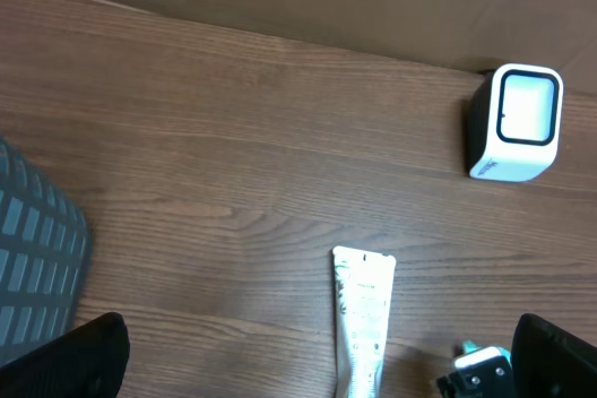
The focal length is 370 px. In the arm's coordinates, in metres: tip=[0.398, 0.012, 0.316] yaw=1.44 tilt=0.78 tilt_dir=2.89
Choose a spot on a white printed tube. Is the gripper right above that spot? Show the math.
White printed tube: at (364, 267)
Going straight down, the gripper lands at: (276, 325)
Error right in the picture ≈ 0.097 m
Error up in the picture ≈ 0.064 m
Picture right, in the arm's axes = (cos(yaw), sin(yaw)) = (cos(1.44), sin(1.44)) = (0.130, 0.991)
Picture up, in the arm's axes = (-sin(yaw), cos(yaw)) = (-0.991, 0.130)
Move = error right × picture right + error up × picture up = 0.097 × (0.130, 0.991) + 0.064 × (-0.991, 0.130) = (-0.051, 0.104) m
Goal = tip + move = (0.398, 0.012) + (-0.051, 0.104) = (0.347, 0.116) m
Length of the move = √((-0.051)² + 0.104²) = 0.116 m
Lined up (within 0.02 m)? 0.116 ≥ 0.02, so no
